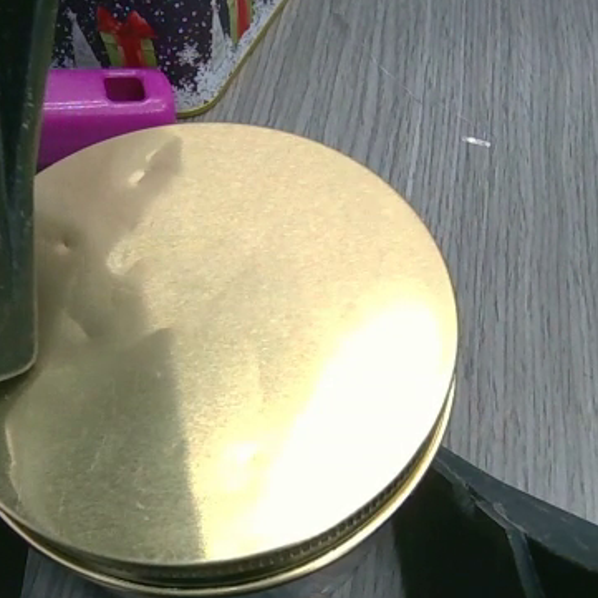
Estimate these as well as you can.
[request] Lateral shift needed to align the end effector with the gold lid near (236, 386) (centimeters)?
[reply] right by 0.4 centimeters
